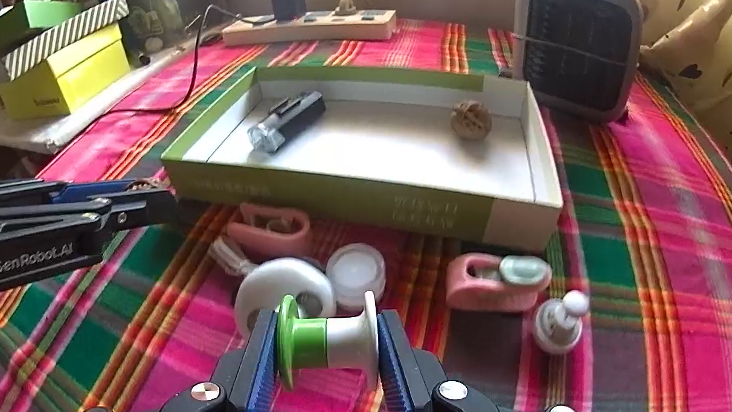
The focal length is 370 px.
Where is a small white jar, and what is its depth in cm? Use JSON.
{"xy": [357, 269], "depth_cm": 17.0}
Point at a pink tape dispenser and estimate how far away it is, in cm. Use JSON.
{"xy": [499, 284], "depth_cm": 15.0}
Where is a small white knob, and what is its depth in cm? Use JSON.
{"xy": [560, 322], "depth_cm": 13.3}
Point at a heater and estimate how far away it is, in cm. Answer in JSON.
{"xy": [578, 42], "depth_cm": 22.6}
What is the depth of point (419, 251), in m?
0.195
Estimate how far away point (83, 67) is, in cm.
43.6
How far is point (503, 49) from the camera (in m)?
0.402
